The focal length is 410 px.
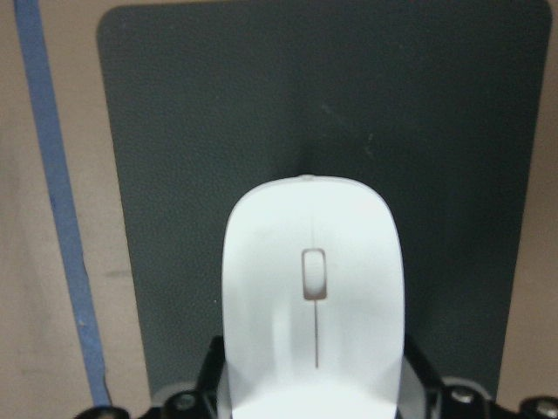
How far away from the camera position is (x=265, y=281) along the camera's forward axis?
12.6 centimetres

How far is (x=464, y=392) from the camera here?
0.108 metres

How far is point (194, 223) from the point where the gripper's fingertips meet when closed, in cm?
7.1

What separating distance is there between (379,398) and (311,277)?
0.157ft

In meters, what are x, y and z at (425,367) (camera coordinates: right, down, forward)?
(0.045, 0.049, 0.126)

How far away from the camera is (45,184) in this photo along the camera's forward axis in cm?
16.8

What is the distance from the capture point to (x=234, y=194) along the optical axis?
0.544ft

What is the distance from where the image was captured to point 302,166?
0.162m

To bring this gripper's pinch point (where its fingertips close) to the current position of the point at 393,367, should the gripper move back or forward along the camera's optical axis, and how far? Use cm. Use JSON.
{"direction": "back", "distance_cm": 2.8}

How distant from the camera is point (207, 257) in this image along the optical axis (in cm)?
17.4

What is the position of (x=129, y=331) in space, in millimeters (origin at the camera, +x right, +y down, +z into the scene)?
(-70, 56, 186)

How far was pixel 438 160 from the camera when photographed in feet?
0.523

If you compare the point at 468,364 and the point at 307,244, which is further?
the point at 468,364

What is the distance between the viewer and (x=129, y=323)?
18.5 cm

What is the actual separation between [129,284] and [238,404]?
0.076 m

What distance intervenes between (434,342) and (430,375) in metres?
0.067

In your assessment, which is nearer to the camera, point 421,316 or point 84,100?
point 84,100

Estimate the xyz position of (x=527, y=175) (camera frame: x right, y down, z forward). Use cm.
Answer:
(9.7, -1.3, 16.0)

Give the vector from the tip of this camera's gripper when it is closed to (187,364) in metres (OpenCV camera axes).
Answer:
(-0.055, 0.015, 0.030)

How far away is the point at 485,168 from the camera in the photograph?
0.160 meters

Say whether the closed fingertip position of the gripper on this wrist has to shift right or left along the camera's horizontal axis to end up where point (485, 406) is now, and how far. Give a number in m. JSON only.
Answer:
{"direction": "right", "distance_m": 0.041}

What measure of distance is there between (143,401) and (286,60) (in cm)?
17.1

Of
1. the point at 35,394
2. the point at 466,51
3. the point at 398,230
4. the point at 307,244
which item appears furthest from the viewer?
the point at 35,394

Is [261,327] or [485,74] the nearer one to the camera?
[261,327]

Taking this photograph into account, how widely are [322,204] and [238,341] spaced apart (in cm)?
5.1

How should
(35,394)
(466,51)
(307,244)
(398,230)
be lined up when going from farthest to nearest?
(35,394) → (398,230) → (466,51) → (307,244)
